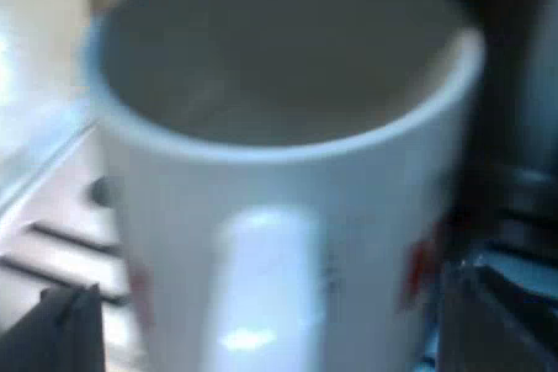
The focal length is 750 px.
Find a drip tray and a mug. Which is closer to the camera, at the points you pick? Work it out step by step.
Drip tray: at (14, 244), depth ~ 24.4 cm
Mug: at (283, 59), depth ~ 19.2 cm
Comparison: 19.2 < 24.4
Closer to the camera: mug
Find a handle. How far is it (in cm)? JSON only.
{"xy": [260, 318], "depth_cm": 11.8}
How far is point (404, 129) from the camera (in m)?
0.131
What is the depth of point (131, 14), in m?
0.173
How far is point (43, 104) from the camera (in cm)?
39.8
